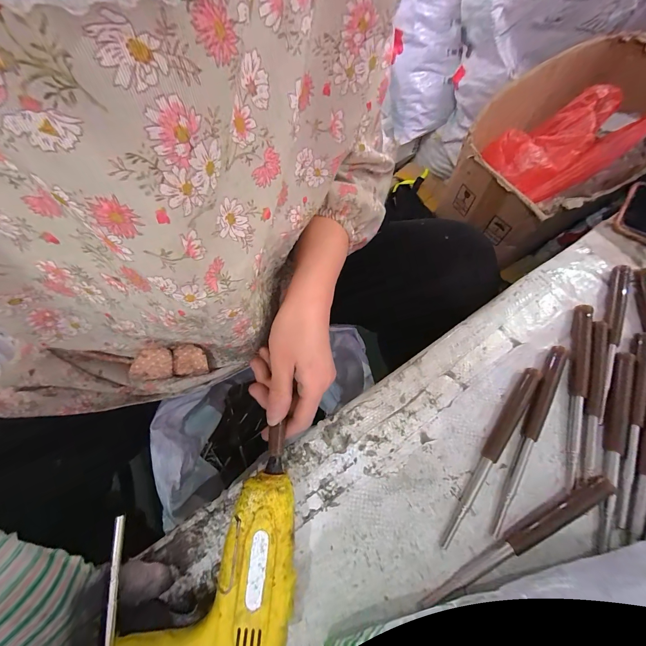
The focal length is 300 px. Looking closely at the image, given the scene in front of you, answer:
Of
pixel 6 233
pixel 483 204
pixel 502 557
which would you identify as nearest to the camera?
pixel 6 233

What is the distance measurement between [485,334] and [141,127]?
0.314m

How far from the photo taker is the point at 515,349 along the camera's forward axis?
29.9cm

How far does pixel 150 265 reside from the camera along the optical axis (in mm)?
144

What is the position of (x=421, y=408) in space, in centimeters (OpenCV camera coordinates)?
(9.1, 7.9, 27.3)

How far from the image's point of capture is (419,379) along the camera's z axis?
0.929ft

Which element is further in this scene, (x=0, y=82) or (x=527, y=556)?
(x=527, y=556)

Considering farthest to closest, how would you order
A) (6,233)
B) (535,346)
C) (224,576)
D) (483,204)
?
(483,204) → (535,346) → (224,576) → (6,233)

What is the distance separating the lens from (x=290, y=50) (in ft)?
0.468

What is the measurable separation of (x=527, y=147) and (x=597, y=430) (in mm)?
532

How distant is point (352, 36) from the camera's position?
164 millimetres

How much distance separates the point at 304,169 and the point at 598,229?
37.9cm

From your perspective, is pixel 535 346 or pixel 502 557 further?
pixel 535 346

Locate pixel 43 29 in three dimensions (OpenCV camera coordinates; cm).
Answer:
(-7.6, -7.9, 8.0)

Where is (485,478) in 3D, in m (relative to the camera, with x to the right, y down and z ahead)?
(0.141, 0.135, 0.256)

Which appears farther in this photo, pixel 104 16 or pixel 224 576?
pixel 224 576

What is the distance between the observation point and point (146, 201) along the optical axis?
0.396 feet

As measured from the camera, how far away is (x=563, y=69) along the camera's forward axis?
67.2 centimetres

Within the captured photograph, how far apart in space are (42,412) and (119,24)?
1.205ft

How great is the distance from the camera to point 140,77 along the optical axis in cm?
9.7

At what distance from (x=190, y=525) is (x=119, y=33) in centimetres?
29.0

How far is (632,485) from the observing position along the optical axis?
248 mm

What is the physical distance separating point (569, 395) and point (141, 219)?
0.366 meters
